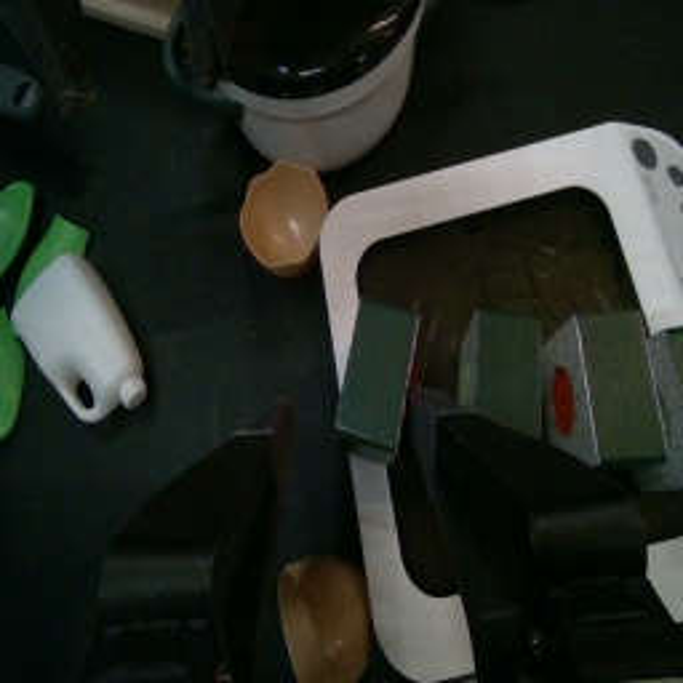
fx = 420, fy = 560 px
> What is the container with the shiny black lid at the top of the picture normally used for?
It is normally used for cooking food.
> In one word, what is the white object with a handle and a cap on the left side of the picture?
Bottle
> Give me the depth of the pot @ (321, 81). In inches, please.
6.9
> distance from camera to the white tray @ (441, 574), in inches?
6.0
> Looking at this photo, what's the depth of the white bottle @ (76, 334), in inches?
7.7
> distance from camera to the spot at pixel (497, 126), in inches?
8.8
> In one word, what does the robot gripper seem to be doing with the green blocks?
Grasping
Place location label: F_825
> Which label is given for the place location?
The place location label is F_825.
